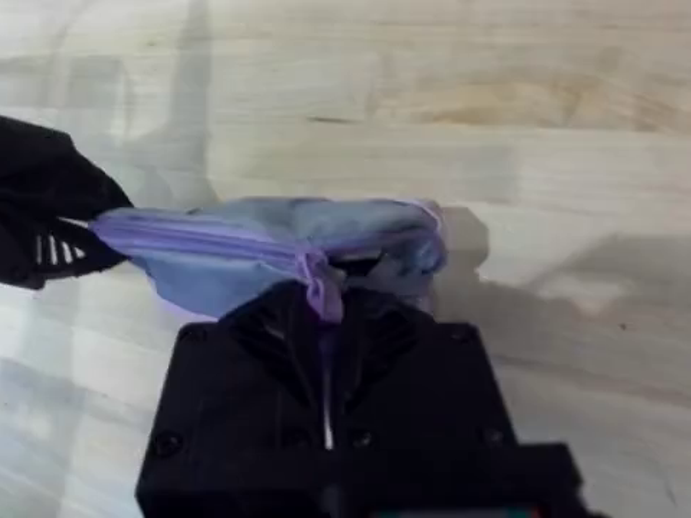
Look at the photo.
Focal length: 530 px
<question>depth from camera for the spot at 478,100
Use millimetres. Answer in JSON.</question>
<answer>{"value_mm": 319}</answer>
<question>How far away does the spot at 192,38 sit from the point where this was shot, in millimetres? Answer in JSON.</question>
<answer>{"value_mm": 404}</answer>
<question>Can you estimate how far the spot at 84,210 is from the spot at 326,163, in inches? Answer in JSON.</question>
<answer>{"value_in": 6.1}</answer>
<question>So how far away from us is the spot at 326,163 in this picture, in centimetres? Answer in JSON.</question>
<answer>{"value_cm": 35.5}</answer>
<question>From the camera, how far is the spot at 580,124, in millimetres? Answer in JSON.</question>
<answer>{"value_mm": 298}</answer>
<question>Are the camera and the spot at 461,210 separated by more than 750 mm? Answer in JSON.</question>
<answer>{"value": false}</answer>
